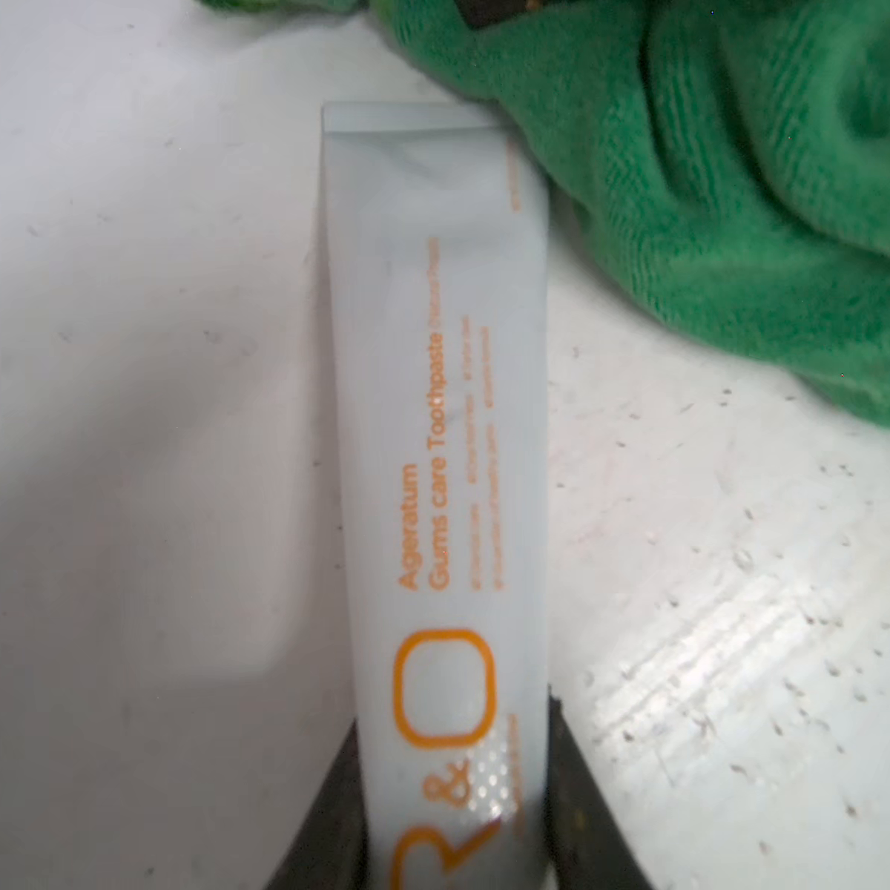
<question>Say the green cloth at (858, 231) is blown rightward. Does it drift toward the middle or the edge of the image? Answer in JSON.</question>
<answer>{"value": "the edge"}</answer>
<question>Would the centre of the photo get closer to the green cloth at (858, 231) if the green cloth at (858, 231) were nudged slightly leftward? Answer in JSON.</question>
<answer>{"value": "yes"}</answer>
